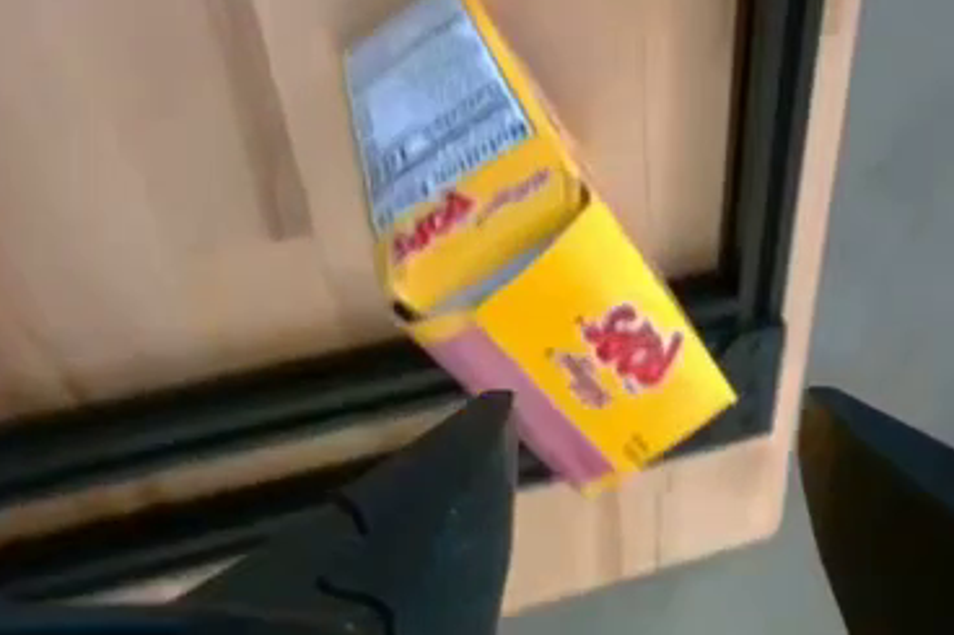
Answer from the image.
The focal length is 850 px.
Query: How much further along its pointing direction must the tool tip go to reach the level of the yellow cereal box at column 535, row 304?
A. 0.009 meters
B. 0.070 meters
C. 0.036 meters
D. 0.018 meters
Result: C.
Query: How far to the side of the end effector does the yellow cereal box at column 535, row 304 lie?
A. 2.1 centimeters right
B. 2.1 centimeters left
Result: B.
